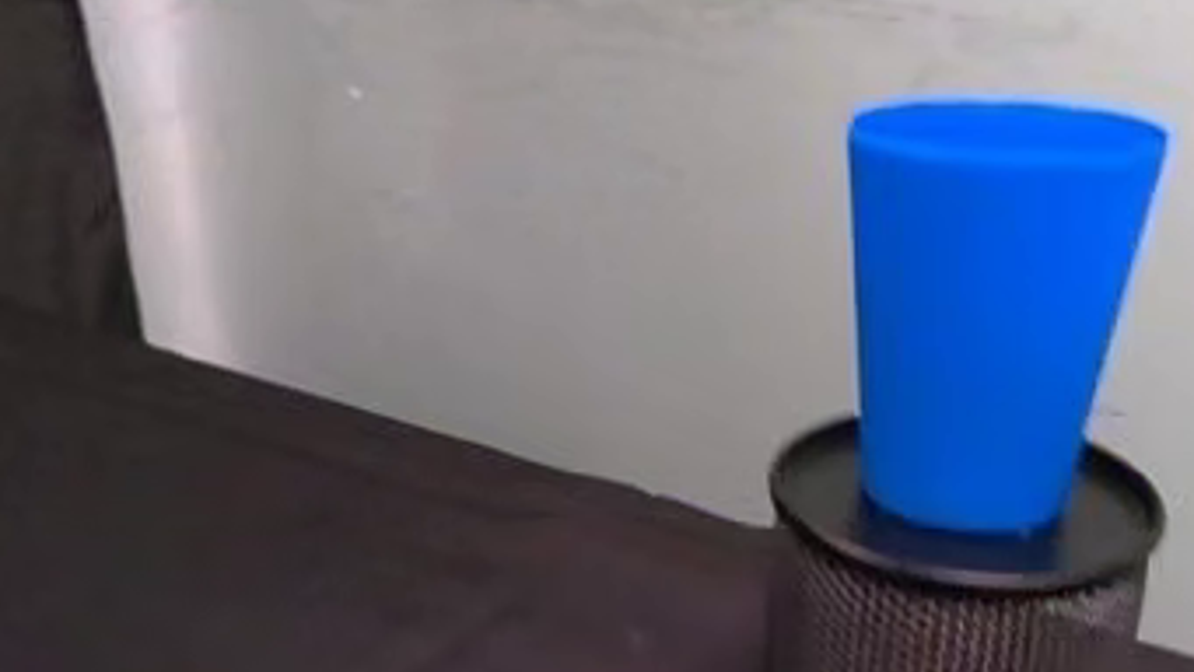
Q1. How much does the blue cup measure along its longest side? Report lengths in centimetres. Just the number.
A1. 9.6

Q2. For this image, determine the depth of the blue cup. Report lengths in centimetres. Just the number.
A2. 25.6

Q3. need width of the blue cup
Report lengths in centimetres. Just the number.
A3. 4.9

